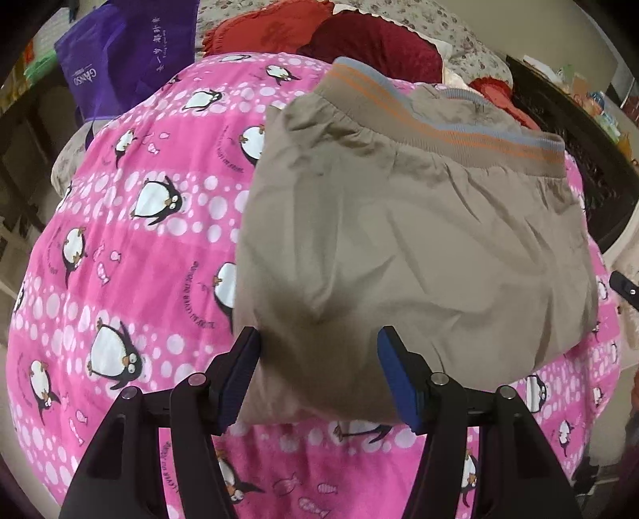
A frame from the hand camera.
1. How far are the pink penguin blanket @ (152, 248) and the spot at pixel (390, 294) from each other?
179 mm
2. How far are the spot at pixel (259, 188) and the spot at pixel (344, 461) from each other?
185 mm
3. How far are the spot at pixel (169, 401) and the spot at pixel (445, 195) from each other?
215 mm
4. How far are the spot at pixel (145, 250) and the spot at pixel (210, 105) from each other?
173 mm
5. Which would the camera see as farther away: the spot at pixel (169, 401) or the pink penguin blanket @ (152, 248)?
Probably the pink penguin blanket @ (152, 248).
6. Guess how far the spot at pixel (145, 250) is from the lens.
Approximately 161 mm.
